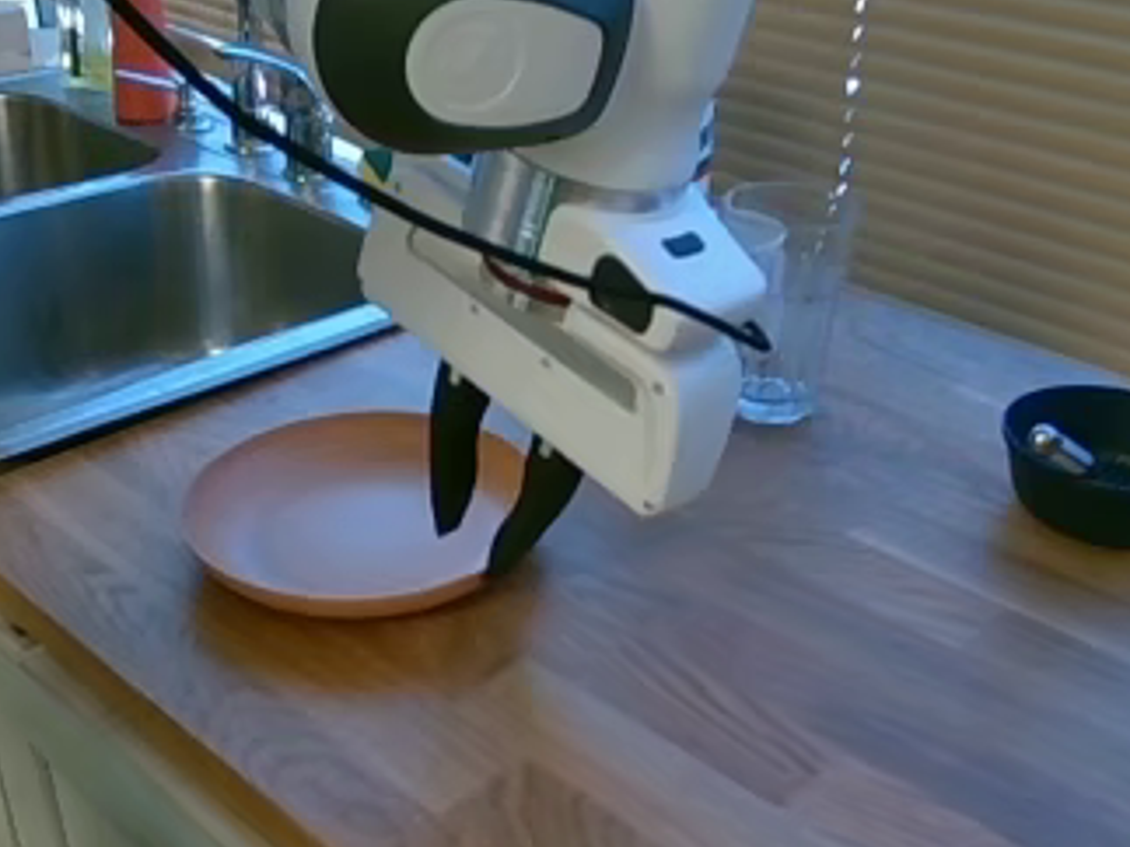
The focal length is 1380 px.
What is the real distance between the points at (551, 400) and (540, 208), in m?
0.091
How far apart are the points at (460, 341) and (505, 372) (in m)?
0.030
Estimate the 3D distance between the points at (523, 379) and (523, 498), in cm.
6.1
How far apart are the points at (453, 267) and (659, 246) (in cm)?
11.6
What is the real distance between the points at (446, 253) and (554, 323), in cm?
6.8
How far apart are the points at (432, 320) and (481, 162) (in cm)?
9.7
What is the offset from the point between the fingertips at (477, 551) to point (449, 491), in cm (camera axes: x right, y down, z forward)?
-1.3, -2.9, -1.5
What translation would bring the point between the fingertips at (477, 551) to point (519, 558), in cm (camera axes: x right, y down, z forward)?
2.1, 0.3, -3.0
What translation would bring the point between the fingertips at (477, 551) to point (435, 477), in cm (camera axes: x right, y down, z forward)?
-2.0, -3.6, -1.3
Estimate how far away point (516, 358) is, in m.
0.594
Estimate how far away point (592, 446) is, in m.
0.577
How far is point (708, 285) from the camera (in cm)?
52.7
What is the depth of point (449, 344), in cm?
62.1
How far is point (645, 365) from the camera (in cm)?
53.2
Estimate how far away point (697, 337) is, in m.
0.521
